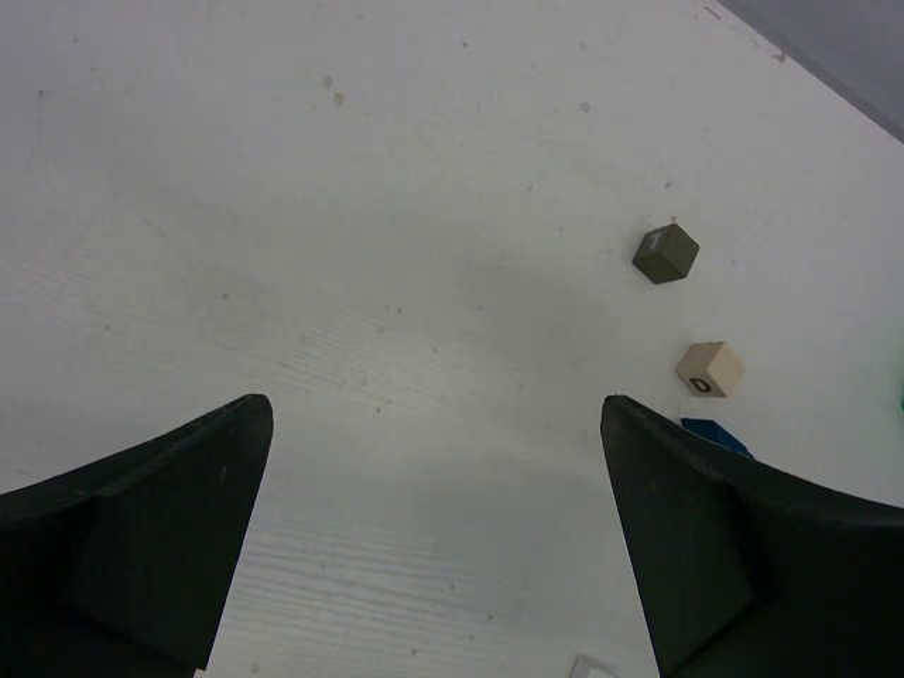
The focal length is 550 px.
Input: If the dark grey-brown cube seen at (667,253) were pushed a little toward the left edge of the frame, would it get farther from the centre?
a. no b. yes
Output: a
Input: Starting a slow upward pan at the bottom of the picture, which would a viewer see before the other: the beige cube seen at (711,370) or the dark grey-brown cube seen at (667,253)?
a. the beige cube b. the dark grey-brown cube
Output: a
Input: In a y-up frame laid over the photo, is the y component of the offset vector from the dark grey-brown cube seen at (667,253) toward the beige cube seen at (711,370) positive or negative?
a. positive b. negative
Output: b
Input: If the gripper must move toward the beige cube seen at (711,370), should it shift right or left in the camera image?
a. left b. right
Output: b
